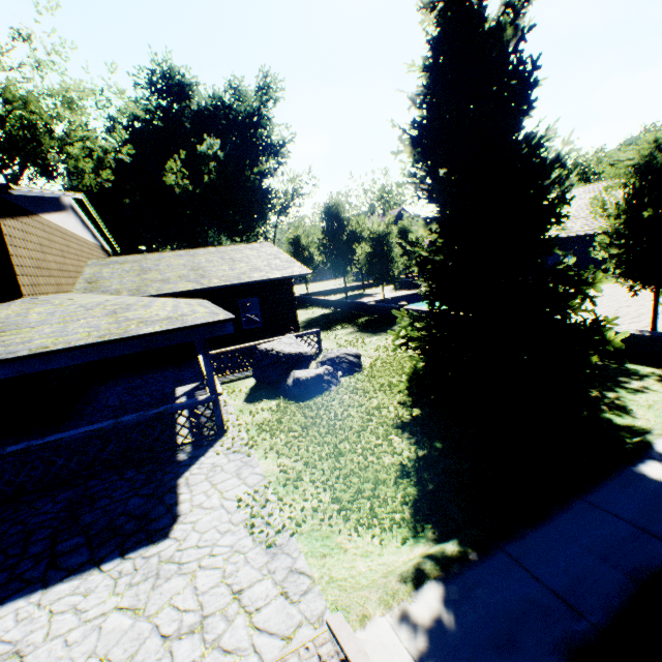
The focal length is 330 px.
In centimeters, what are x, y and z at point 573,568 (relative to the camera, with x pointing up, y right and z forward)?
(-275, 281, 384)

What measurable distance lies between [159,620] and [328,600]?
203 centimetres

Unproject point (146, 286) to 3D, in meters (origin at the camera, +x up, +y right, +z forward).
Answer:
(2.06, -8.44, 15.13)

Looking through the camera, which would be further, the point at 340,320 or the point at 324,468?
the point at 340,320

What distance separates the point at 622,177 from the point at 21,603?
16.1 metres

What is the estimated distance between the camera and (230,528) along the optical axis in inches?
207

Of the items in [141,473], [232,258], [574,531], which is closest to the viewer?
[574,531]

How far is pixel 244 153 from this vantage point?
49.8 m

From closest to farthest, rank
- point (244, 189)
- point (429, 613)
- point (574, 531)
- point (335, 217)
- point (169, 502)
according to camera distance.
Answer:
point (429, 613) → point (574, 531) → point (169, 502) → point (335, 217) → point (244, 189)

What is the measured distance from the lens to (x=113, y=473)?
7262mm

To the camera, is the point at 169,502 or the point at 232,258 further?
the point at 232,258

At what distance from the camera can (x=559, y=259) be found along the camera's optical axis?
30.0 metres

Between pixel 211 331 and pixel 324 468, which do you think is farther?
pixel 211 331

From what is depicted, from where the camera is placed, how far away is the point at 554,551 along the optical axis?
406 cm

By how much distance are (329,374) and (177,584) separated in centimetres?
682

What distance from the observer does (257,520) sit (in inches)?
210

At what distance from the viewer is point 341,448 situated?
7012 mm

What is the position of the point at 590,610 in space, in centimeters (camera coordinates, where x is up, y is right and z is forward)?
(-286, 265, 339)

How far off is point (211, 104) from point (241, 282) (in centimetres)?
5358

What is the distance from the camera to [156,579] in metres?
4.50

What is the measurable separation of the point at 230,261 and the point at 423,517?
17.1m

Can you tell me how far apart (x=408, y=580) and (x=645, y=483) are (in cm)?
398

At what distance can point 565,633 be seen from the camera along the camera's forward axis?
3225 mm
